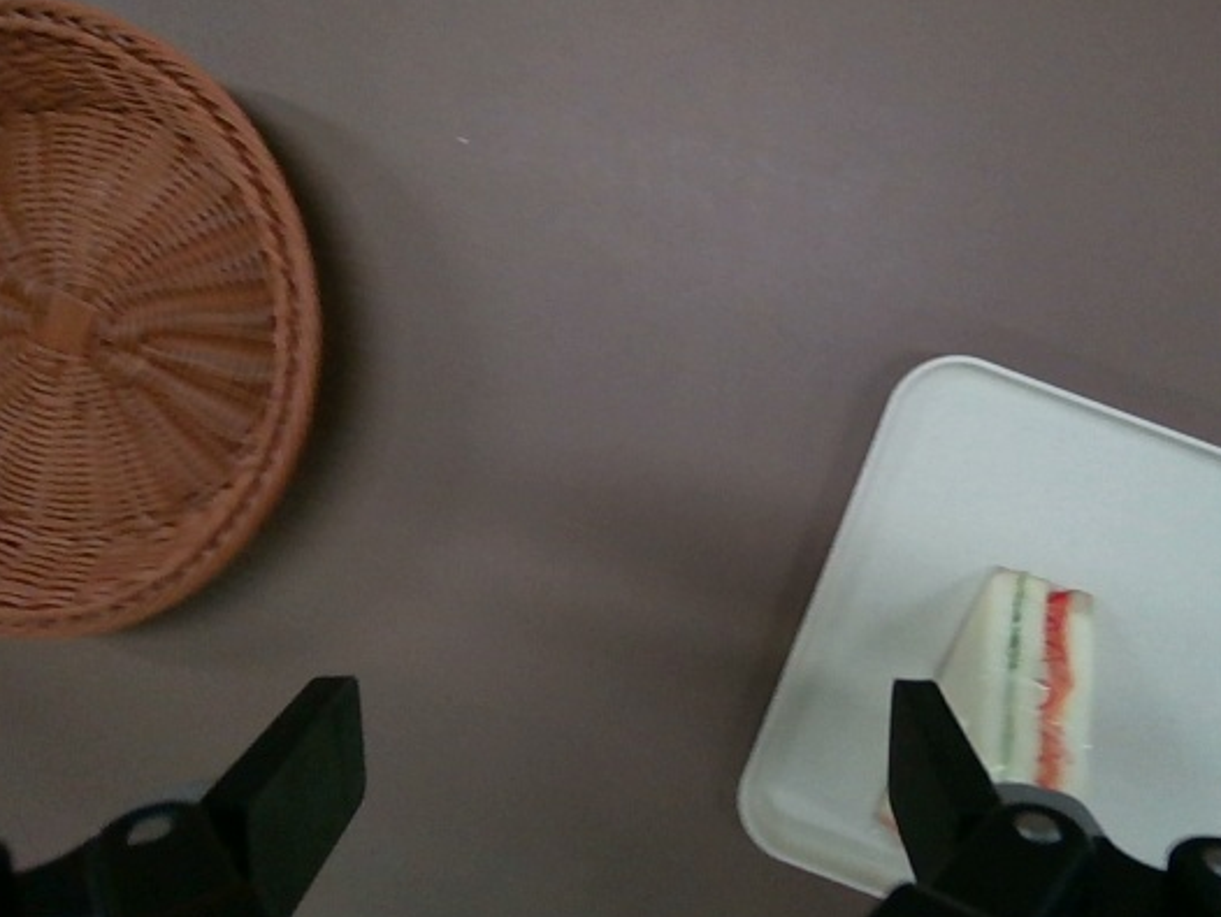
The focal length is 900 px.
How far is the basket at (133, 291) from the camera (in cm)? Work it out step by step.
Actual span ≈ 26.3 cm
Opposite edges: (135, 31), (135, 621)
Apparent span = 621 - 31 = 590 px
Depth = focal length × actual span / apparent span = 900 × 26.3 / 590 = 40.1 cm
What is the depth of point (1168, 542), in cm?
43.0
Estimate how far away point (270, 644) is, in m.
0.466
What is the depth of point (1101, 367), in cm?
42.8
